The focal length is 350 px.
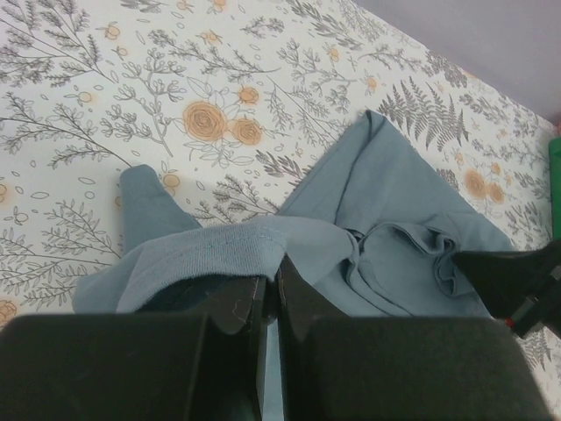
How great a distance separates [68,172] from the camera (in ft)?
0.83

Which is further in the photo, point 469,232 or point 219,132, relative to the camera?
point 469,232

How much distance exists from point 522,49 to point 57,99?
0.58 meters

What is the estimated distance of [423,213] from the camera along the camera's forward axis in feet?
1.24

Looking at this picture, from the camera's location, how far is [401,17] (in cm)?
46.0

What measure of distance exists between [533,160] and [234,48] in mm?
479

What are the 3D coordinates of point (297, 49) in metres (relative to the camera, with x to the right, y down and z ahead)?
(0.026, -0.180, 0.375)

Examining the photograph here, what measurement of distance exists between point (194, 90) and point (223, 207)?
11.1 cm

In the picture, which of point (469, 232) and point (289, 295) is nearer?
point (289, 295)

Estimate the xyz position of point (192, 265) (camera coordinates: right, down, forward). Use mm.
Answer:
(-27, 17, 113)

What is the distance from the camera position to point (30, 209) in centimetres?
23.9

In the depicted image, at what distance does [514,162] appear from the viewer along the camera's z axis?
1.634ft

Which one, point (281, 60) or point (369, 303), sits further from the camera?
point (281, 60)

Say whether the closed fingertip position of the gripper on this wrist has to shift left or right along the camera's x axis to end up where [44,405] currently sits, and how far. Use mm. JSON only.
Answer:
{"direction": "left", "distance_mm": 18}

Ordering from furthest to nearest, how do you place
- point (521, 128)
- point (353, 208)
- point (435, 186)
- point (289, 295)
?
point (521, 128) > point (435, 186) > point (353, 208) > point (289, 295)

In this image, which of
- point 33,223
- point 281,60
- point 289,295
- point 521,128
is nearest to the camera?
point 289,295

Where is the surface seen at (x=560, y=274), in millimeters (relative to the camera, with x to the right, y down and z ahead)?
(222, 47, 262)

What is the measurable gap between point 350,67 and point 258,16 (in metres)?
0.12

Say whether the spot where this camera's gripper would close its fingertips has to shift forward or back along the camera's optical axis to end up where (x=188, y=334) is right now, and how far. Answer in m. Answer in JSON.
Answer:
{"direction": "back", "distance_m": 0.118}

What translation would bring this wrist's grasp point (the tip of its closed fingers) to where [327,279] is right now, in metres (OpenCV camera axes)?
(0.050, 0.041, 0.160)

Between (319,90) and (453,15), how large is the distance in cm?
23.9

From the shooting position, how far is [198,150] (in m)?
0.30

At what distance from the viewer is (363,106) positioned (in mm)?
396

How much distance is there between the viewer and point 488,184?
0.46m

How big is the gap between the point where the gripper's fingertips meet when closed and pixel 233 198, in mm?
161

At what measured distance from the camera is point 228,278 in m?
0.11

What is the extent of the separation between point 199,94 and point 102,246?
0.16 metres
